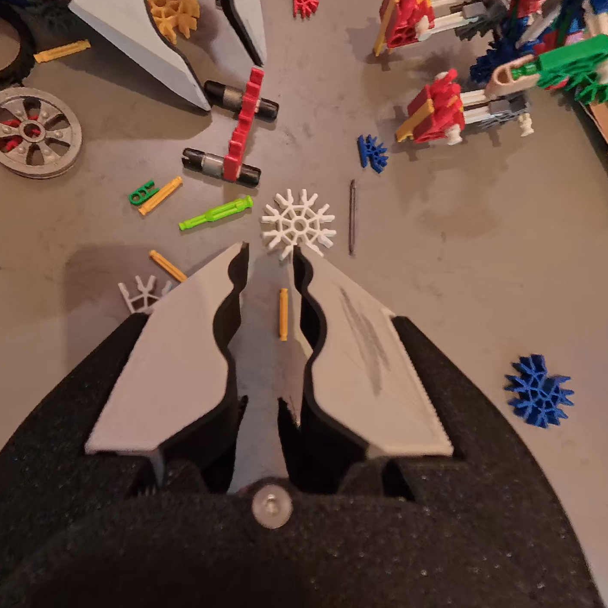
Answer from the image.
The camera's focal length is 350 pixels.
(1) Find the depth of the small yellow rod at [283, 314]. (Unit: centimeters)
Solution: Roughly 16.9 cm.
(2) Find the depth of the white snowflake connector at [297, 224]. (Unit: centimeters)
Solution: Roughly 17.7 cm.
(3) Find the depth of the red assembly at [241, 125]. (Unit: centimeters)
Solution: Roughly 16.3 cm.
